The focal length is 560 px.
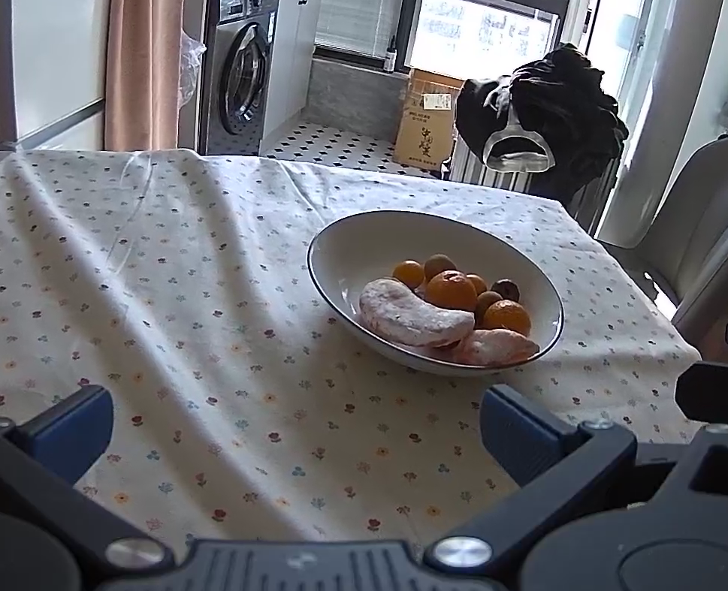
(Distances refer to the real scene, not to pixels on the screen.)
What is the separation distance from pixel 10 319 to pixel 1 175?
0.240 m

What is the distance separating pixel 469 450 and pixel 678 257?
1.161 meters

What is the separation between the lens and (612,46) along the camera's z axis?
5.923 feet

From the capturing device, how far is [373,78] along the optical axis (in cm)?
274.5

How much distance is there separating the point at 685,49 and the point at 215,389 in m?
1.378

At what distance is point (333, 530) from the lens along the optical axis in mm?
279

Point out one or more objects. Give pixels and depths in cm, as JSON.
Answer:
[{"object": "tablecloth", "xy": [125, 297], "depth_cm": 38.3}, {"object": "pale peeled segment", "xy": [410, 316], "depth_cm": 39.2}]

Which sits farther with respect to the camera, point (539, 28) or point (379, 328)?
point (539, 28)

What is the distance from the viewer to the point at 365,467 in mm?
318

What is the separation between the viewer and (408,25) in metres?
2.676

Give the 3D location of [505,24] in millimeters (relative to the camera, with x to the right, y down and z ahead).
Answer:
(772, -1389, 2609)

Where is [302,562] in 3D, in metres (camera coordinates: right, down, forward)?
(-0.006, 0.031, 0.059)

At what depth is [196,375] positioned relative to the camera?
13.68 inches

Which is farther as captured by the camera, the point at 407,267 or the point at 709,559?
the point at 407,267

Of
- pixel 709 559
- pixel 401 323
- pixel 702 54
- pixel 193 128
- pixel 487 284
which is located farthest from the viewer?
pixel 193 128

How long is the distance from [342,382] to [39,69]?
3.129 ft

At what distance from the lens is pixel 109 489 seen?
26.4 centimetres

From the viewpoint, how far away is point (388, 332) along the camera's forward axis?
38.9 centimetres
